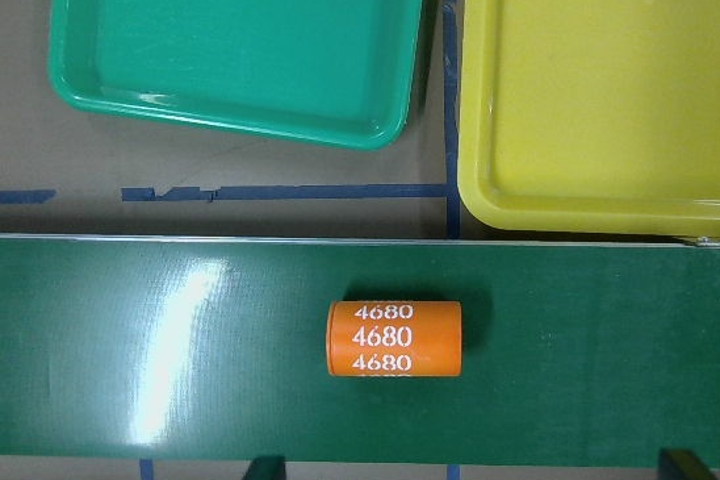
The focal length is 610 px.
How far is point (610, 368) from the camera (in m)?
0.40
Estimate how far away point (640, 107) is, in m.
0.45
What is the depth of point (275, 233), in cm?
46.2
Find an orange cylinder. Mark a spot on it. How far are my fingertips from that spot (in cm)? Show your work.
Where the fingertips would meet: at (468, 466), depth ~ 16.0 cm
Orange cylinder: at (377, 338), depth ~ 36.5 cm
Forward = object depth - fingertip depth = 36.5 - 16.0 = 20.5 cm
Right of the fingertips ~ -3.9 cm
Down from the fingertips ~ -0.2 cm
Total distance = sqrt(forward**2 + right**2 + down**2) = sqrt(20.5**2 + (-3.9)**2 + (-0.2)**2) = 20.9 cm
